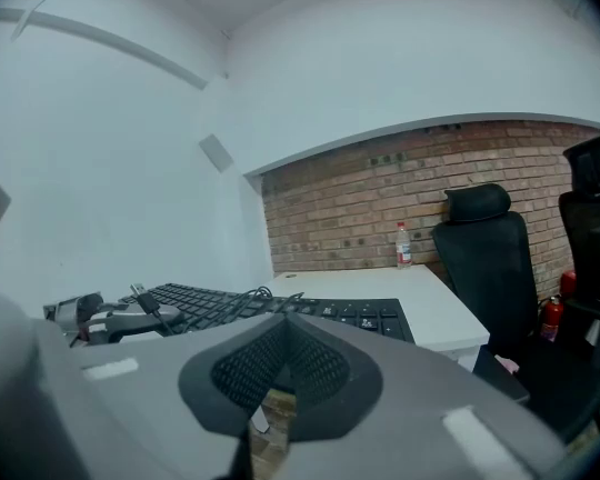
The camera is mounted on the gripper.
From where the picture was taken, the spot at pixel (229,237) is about 1.079 m away.
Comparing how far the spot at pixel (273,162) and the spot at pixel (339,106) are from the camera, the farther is the spot at pixel (273,162).
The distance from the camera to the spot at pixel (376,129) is 0.740 m.
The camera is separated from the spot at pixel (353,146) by 0.942 m.
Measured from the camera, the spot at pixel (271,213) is 1.226 m away.
